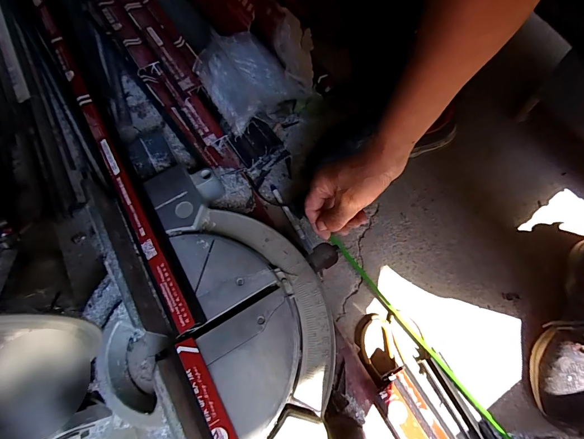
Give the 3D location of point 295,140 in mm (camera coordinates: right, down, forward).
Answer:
(6, -155, 649)

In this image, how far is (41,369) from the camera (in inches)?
19.31

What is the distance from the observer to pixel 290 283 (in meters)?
0.438

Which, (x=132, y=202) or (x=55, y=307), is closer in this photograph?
(x=132, y=202)

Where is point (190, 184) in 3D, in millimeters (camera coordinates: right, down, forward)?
(-151, -52, 494)

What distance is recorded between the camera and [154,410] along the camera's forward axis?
0.360 metres

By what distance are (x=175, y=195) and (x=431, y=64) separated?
0.366 metres

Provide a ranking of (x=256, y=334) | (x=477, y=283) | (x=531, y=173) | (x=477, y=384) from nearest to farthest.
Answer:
(x=256, y=334) < (x=477, y=384) < (x=477, y=283) < (x=531, y=173)

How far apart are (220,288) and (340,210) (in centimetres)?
18.5

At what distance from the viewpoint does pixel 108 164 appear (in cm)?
49.2

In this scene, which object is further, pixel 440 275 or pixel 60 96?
pixel 60 96

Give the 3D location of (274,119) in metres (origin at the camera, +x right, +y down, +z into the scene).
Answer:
(-0.035, -0.199, 0.663)

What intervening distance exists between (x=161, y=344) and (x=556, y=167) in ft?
2.290

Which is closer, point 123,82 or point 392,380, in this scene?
point 392,380

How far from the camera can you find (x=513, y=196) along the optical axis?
1.880ft

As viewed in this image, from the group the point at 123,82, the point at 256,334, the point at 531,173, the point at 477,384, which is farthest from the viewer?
the point at 123,82

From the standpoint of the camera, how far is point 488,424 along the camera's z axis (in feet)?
1.428

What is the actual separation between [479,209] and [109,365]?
0.594m

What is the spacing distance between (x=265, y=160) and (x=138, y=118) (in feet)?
0.859

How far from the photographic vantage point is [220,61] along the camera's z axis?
1.774ft

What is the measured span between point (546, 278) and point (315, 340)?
382mm

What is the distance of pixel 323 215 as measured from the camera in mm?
436

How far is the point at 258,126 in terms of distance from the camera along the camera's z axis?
2.049 feet
